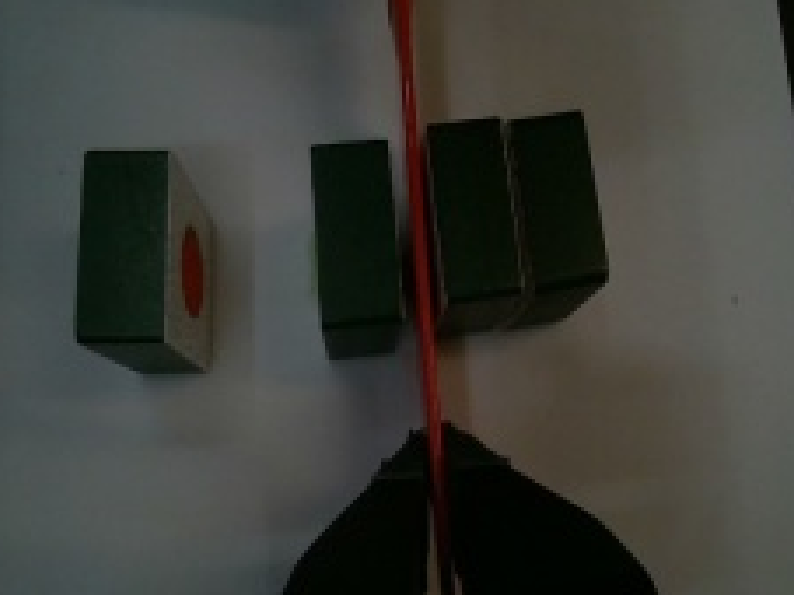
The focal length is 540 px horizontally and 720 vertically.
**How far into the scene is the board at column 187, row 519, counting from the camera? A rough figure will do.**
Depth: 5 inches.

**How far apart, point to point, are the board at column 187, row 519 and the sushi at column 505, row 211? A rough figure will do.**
Best guess: 4 inches.

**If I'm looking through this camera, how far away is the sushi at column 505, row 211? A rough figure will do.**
Around 5 inches.

